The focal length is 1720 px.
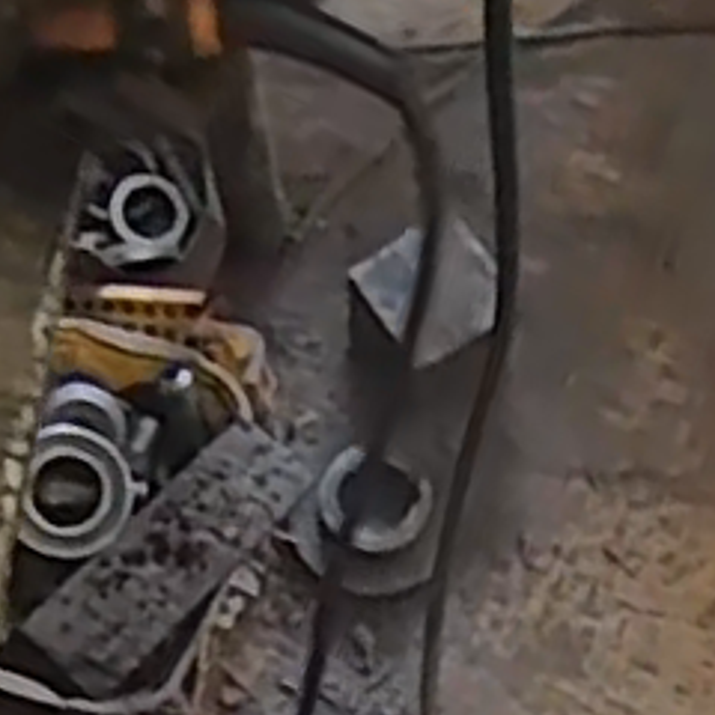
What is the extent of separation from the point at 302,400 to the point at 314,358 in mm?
44

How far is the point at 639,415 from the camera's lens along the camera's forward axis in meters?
1.373

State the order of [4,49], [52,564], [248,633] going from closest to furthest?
[4,49] < [52,564] < [248,633]

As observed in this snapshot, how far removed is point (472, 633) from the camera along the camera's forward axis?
4.304 feet

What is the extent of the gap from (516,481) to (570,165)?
283 millimetres

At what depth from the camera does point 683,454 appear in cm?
135.7

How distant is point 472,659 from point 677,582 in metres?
0.172

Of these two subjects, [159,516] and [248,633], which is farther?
[248,633]

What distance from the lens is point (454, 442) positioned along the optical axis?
133.5 centimetres

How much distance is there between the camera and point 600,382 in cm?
134.2

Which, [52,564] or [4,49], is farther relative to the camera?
[52,564]

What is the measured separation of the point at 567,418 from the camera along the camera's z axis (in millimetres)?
1351

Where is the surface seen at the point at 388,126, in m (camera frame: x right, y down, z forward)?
(0.026, -0.192, 1.454)

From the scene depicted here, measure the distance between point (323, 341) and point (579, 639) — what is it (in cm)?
31.4

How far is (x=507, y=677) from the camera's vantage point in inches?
51.26

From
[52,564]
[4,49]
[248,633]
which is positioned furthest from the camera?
[248,633]

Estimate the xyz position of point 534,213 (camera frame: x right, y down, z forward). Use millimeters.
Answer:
(149, -120, 1454)

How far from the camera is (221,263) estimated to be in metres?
1.374

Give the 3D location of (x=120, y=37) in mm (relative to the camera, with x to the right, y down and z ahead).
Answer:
(-58, -78, 429)

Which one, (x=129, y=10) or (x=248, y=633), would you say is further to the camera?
(x=248, y=633)

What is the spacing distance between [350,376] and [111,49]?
900 mm

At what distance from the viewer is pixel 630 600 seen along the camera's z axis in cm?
132.2

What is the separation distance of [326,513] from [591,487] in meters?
0.214
